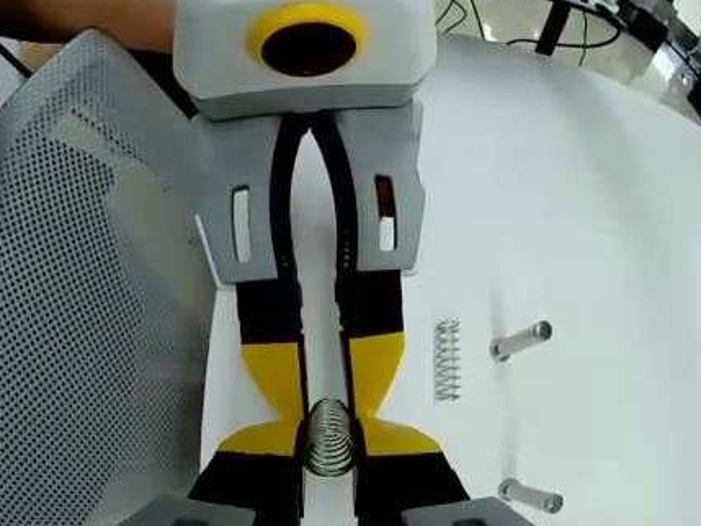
**Distance of the pin at (520, 343) from the lens? Measure in cm. A rough figure will do. Format: JSON**
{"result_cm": 19}

**The spot at (577, 138) farther than the spot at (221, 352) by? Measure in cm. A rough figure will do. Format: JSON**
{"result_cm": 12}

**Which is nearer to the camera, would you say: the spot at (231, 409) or the spot at (597, 151)? Format: JSON**
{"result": "spot at (231, 409)"}

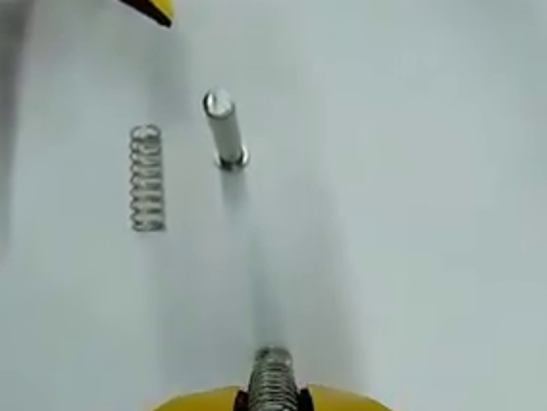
**Distance of the spot at (245, 12) from the lens? Measure in cm. A rough figure will do. Format: JSON**
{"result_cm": 23}

**Which is nearer to the camera, would you say: the spot at (257, 53) or the spot at (224, 126)? Format: JSON**
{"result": "spot at (224, 126)"}

